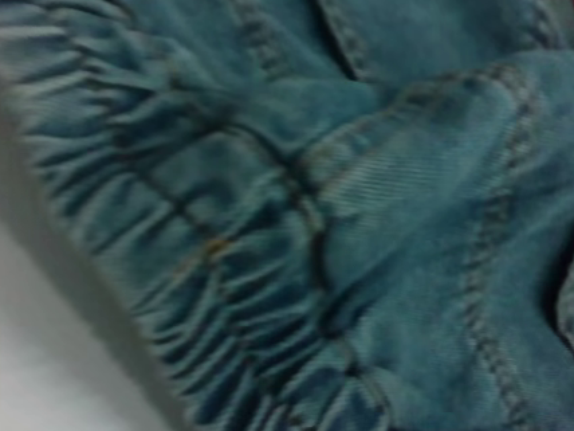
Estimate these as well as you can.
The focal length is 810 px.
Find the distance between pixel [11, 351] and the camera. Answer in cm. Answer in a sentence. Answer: The distance from the camera to pixel [11, 351] is 18.0 centimetres.
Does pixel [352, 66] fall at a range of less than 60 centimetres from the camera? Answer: Yes
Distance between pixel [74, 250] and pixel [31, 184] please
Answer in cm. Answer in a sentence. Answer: The distance from pixel [74, 250] to pixel [31, 184] is 1.9 centimetres.
